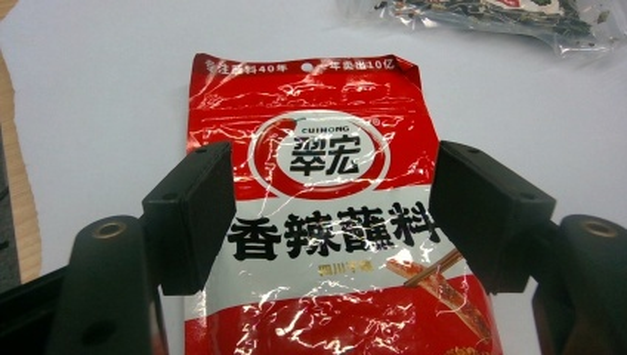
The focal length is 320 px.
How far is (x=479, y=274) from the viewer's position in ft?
0.290

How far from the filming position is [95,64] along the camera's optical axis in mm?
228

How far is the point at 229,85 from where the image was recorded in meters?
0.207

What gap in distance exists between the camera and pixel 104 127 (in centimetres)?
20.0

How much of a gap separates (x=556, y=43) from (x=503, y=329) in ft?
0.759

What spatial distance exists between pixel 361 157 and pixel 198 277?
0.136 meters

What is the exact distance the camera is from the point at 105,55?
234mm

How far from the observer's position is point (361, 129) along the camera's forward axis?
0.206 meters

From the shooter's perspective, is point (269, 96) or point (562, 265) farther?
point (269, 96)

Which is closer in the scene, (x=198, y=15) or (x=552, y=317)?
(x=552, y=317)

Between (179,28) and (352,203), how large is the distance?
200 mm

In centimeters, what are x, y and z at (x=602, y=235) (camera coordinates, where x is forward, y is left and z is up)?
(6.7, -6.1, -1.2)

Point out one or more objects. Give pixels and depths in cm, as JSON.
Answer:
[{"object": "red packet", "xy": [326, 184], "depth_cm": 18.5}]

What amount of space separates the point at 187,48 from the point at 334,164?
0.151 m

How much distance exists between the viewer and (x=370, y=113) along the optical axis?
0.695 ft

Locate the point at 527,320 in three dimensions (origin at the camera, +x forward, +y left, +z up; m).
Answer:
(0.159, -0.106, -0.071)

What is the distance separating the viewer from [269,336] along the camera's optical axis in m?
0.133

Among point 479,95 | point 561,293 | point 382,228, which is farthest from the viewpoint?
point 479,95
